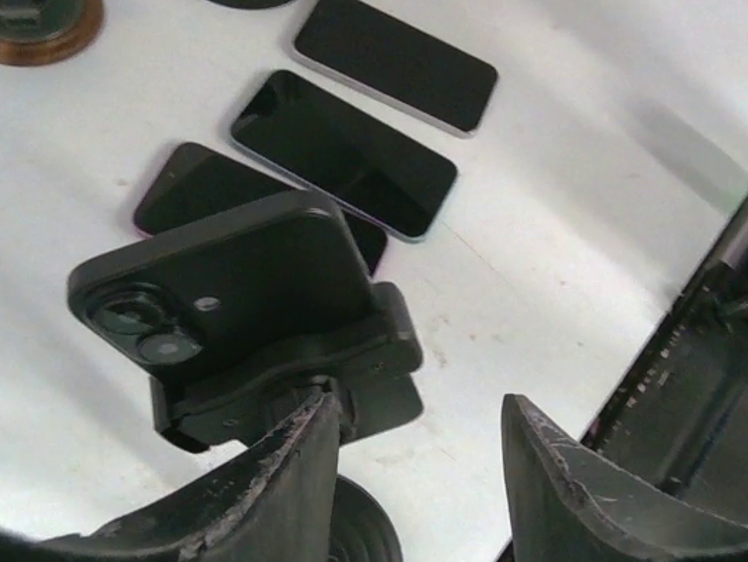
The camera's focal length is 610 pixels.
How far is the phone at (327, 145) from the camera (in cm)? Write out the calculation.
Actual size ≈ 14.4 cm
Endpoints: (249, 102), (439, 208)
Apparent size = √((439 - 249)² + (208 - 102)²) = 218 px
Depth = focal length · actual size / apparent size = 610 · 14.4 / 218 = 40.3 cm
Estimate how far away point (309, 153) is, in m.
0.406
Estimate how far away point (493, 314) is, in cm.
40.5
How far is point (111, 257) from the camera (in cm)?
15.2
